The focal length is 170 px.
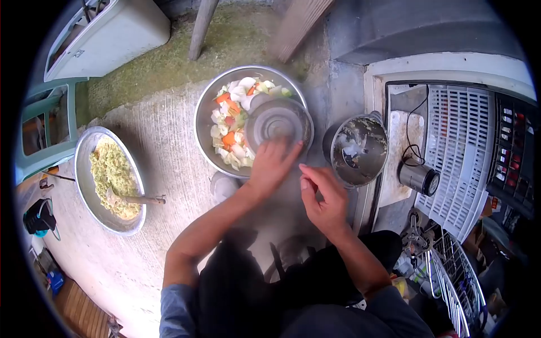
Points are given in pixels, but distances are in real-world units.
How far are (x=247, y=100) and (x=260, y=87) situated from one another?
53 millimetres

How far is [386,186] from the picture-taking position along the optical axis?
507 millimetres

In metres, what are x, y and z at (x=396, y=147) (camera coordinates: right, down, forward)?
(0.360, -0.066, 0.466)

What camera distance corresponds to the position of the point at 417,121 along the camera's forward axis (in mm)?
463

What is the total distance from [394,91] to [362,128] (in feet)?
0.518

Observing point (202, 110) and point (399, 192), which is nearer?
point (202, 110)

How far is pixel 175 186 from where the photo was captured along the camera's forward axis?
490mm

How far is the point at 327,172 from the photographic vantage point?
0.271 m

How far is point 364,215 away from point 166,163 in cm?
67.4

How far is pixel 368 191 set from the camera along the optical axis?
508 mm

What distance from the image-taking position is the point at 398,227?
66.0 cm

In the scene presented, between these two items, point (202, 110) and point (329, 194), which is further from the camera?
point (202, 110)

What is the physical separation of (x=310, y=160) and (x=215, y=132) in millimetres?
280

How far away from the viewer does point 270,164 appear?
379mm

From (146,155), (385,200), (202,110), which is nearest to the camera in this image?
(202,110)

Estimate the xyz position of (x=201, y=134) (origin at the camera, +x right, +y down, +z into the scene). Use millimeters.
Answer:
(-204, -85, 396)

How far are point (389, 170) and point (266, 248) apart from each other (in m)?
0.517

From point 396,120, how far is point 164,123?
705mm

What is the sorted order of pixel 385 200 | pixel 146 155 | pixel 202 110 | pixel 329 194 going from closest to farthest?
pixel 329 194 → pixel 202 110 → pixel 146 155 → pixel 385 200

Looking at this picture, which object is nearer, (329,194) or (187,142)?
(329,194)

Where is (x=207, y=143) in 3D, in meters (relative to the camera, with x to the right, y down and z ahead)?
(-0.199, -0.064, 0.422)

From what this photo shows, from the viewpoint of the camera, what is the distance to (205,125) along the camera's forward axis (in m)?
0.411

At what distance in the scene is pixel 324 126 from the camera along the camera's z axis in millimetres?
477
